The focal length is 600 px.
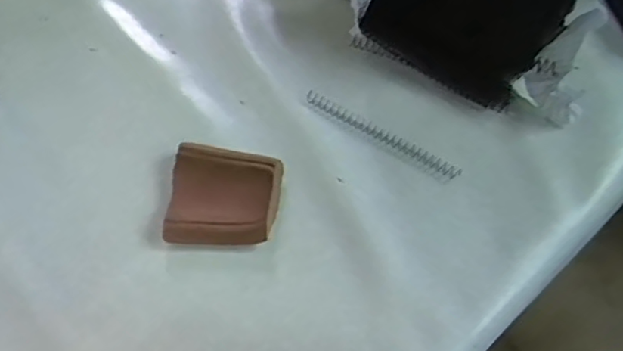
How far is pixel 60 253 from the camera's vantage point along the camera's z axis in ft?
1.644

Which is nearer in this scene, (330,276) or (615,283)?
(330,276)

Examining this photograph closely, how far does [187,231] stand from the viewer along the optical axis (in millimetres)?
492

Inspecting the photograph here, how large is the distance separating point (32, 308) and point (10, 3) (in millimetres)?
329

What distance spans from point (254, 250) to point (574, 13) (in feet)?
1.077

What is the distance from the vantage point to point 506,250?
507 mm

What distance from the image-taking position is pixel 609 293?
126.9 centimetres

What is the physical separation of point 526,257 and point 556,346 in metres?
0.947

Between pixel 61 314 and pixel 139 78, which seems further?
pixel 139 78

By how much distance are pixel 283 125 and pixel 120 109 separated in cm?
15.3

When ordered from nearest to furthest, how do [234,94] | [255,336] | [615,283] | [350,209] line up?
1. [255,336]
2. [350,209]
3. [234,94]
4. [615,283]

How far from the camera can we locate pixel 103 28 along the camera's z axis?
614mm

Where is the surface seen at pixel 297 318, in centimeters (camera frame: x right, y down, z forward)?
(-1.1, 11.3, 48.0)

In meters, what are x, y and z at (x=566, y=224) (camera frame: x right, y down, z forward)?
(0.220, 0.042, 0.522)

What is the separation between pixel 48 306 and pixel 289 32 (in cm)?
33.3

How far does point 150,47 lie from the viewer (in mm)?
594

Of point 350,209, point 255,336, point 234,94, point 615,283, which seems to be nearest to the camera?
point 255,336

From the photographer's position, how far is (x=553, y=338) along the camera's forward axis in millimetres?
1320

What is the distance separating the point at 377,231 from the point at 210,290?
147 mm

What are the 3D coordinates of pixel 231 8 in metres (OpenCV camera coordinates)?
(-0.081, -0.170, 0.617)

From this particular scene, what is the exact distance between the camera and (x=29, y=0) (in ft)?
2.064

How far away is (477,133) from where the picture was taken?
0.551 meters
